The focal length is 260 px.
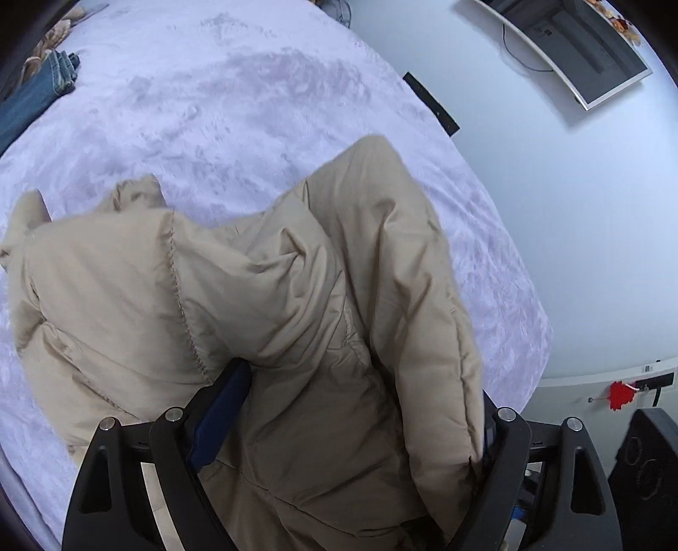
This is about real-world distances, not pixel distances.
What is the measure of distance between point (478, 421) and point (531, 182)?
44.95 inches

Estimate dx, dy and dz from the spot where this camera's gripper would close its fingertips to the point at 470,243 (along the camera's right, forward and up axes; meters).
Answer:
(0.203, 0.244, 0.108)

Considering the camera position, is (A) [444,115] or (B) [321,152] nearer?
(B) [321,152]

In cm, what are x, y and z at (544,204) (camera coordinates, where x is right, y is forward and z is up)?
(82.1, 78.6, 34.5)

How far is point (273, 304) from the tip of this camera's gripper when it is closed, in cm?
4.6

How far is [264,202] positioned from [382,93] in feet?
1.100

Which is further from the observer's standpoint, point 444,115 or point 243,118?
point 444,115

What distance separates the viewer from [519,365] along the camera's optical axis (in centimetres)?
33.9

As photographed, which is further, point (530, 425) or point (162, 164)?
point (162, 164)

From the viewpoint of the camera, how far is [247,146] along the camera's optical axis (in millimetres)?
281

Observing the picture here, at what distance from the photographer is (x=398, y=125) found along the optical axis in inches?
15.13

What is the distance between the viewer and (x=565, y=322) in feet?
2.737

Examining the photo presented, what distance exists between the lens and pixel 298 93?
0.331 m

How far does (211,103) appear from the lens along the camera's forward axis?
0.267 m

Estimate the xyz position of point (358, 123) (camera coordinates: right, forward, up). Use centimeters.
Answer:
(2.8, 35.3, 25.9)

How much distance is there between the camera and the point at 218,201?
0.254 m

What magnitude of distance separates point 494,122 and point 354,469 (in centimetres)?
123.9

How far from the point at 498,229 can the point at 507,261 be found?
6.3cm

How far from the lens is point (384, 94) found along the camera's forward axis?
1.279ft

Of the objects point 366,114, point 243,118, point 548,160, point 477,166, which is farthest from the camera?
point 477,166

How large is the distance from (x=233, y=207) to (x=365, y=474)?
0.270m

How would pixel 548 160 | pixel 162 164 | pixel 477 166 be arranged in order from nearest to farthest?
pixel 162 164 < pixel 548 160 < pixel 477 166

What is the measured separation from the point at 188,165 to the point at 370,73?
15.75 inches

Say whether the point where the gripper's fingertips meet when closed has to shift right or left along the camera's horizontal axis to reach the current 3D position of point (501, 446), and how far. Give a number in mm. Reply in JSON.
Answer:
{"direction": "right", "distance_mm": 47}

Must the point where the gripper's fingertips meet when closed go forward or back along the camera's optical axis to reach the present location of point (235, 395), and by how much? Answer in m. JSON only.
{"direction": "back", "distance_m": 0.037}

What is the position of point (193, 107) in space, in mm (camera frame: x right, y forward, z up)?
(-204, 254, 251)

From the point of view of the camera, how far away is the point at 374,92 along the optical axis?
1.254ft
